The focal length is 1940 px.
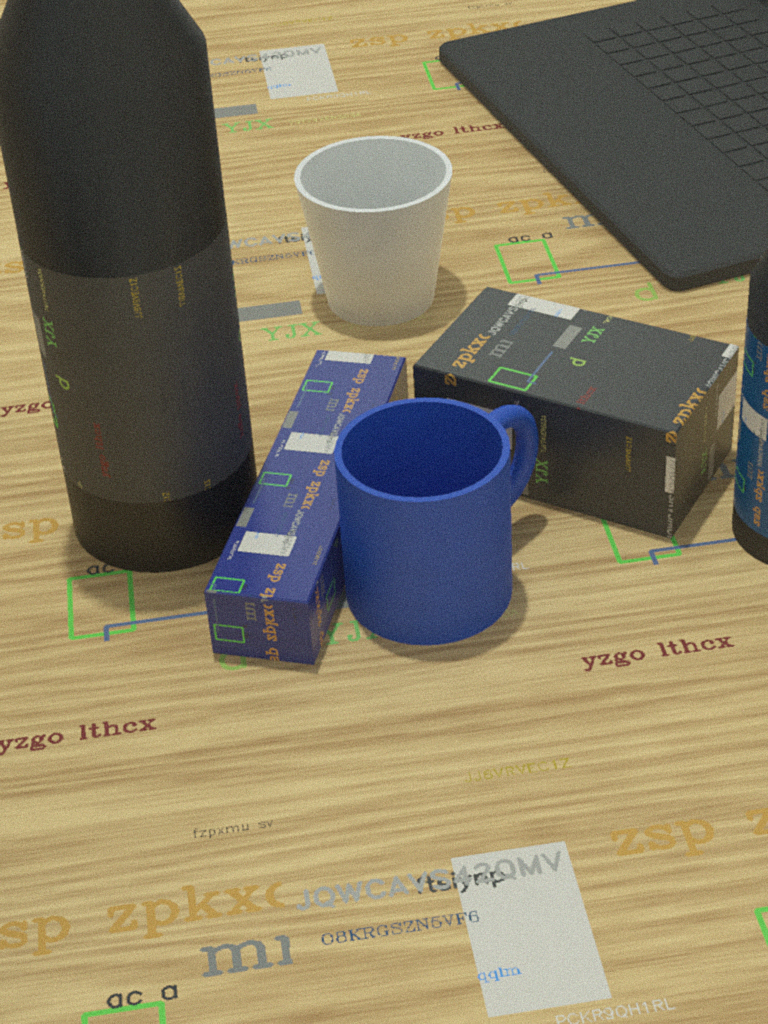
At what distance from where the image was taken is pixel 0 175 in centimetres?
118.9

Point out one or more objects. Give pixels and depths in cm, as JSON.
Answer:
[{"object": "box", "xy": [296, 518], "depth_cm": 84.6}, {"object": "mug", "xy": [435, 541], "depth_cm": 79.5}]

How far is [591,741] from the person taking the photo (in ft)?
2.557

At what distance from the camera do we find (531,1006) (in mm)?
679

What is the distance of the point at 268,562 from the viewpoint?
823mm

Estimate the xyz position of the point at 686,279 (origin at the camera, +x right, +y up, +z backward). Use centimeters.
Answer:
(16.2, 12.4, -103.6)

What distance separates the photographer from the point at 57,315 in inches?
31.65

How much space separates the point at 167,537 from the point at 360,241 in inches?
8.33

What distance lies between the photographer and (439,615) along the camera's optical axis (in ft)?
2.689

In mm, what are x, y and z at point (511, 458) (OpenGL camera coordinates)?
(59, 25, -896)

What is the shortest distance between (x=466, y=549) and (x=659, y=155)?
425mm

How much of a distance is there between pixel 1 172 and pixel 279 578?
1.592ft

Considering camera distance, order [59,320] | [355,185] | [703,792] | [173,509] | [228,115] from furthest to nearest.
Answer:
[228,115]
[355,185]
[173,509]
[59,320]
[703,792]

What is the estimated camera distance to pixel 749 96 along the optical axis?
1.192 metres

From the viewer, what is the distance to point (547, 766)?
2.525 feet

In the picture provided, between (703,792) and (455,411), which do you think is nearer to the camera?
(703,792)

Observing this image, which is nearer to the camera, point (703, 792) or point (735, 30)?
point (703, 792)

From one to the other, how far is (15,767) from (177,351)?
184 mm
